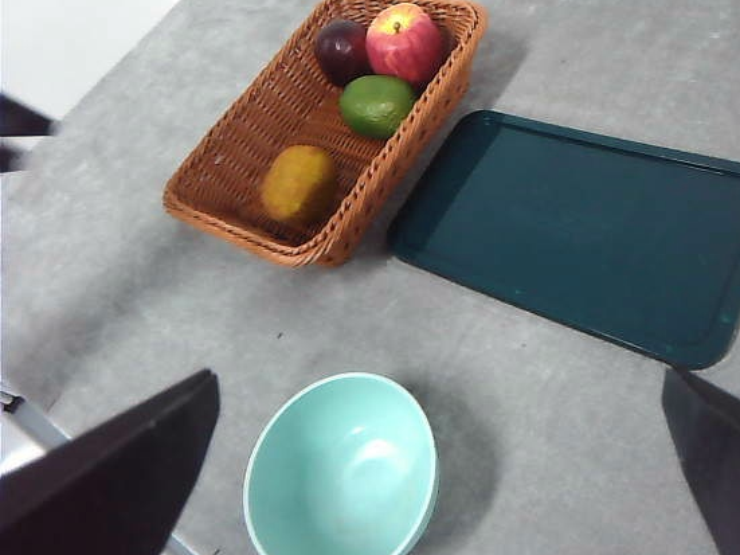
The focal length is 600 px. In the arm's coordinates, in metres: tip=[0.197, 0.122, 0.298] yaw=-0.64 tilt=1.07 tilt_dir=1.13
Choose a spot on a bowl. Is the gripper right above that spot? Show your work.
Bowl: pixel (344, 475)
Spot straight below the gripper: below the image
Gap right in the image: about -0.154 m
Gap up in the image: about 0.071 m
Image right, in the arm's axes = (cos(yaw), sin(yaw)) = (cos(-0.64), sin(-0.64)) = (0.802, -0.597)
Image up, in the arm's axes = (-sin(yaw), cos(yaw)) = (0.597, 0.802)
Move = gap right * image right + gap up * image up = -0.154 * (0.802, -0.597) + 0.071 * (0.597, 0.802) = (-0.081, 0.149) m
Goal = tip + move = (0.197, 0.122) + (-0.081, 0.149) = (0.116, 0.271) m
Distance to move = sqrt((-0.081)^2 + 0.149^2) = 0.170 m
Lined up (within 0.02 m)? 0.170 >= 0.02, so no
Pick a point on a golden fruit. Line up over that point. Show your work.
Golden fruit: pixel (297, 183)
Spot straight below the gripper: below the image
Gap right in the image: about -0.193 m
Gap up in the image: about 0.290 m
Image right, in the arm's axes = (cos(yaw), sin(yaw)) = (cos(-0.64), sin(-0.64)) = (0.802, -0.597)
Image up, in the arm's axes = (-sin(yaw), cos(yaw)) = (0.597, 0.802)
Move = gap right * image right + gap up * image up = -0.193 * (0.802, -0.597) + 0.290 * (0.597, 0.802) = (0.018, 0.348) m
Goal = tip + move = (0.197, 0.122) + (0.018, 0.348) = (0.215, 0.470) m
Distance to move = sqrt(0.018^2 + 0.348^2) = 0.348 m
Lined up before moving (within 0.02 m)? 0.348 >= 0.02, so no
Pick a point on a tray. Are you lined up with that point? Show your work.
Tray: pixel (591, 234)
Spot straight below the gripper: below the image
Gap right in the image: about 0.030 m
Gap up in the image: about 0.227 m
Image right, in the arm's axes = (cos(yaw), sin(yaw)) = (cos(-0.64), sin(-0.64)) = (0.802, -0.597)
Image up, in the arm's axes = (-sin(yaw), cos(yaw)) = (0.597, 0.802)
Move = gap right * image right + gap up * image up = 0.030 * (0.802, -0.597) + 0.227 * (0.597, 0.802) = (0.160, 0.164) m
Goal = tip + move = (0.197, 0.122) + (0.160, 0.164) = (0.357, 0.286) m
Distance to move = sqrt(0.160^2 + 0.164^2) = 0.229 m
Lined up (within 0.02 m)? 0.229 >= 0.02, so no
